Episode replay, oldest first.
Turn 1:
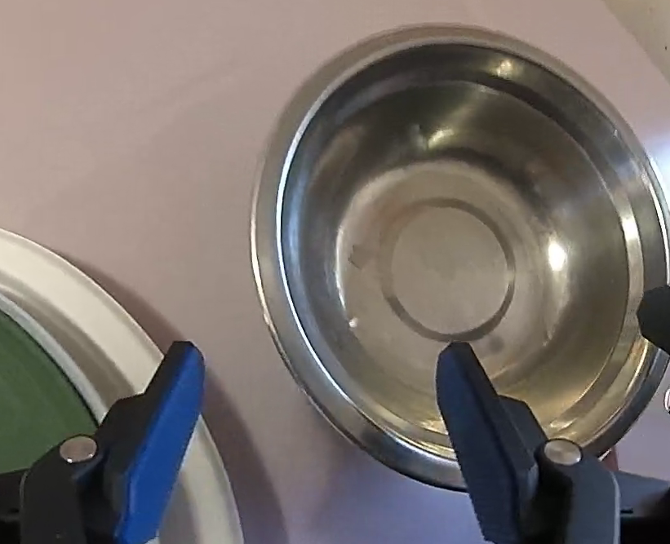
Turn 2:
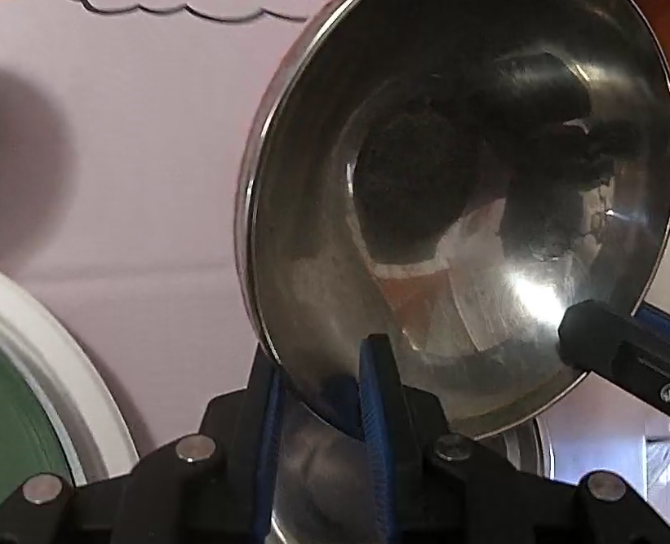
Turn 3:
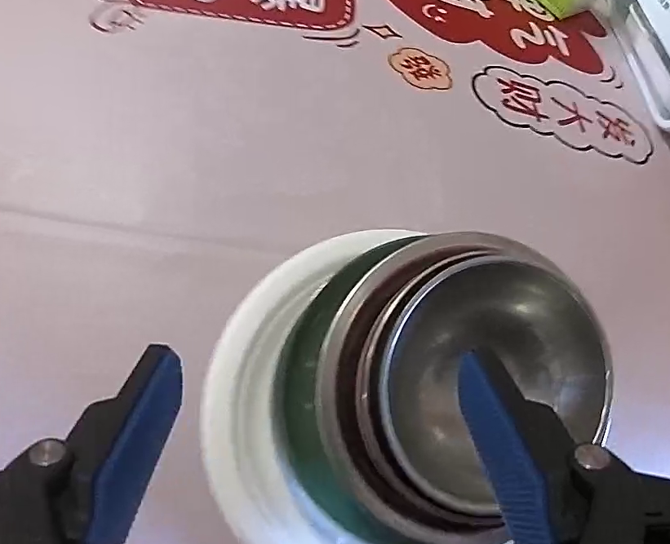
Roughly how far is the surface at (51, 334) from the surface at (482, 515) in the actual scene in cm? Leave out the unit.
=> 25.4
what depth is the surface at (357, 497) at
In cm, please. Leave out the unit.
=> 21.2
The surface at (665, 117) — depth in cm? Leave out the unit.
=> 43.0
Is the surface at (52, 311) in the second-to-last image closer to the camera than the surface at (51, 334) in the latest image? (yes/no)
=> Yes.
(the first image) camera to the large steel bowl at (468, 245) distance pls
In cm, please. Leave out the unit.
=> 18.9
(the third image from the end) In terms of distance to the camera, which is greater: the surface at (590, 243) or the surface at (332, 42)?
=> surface at (332, 42)
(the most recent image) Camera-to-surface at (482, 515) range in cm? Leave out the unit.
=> 20.2
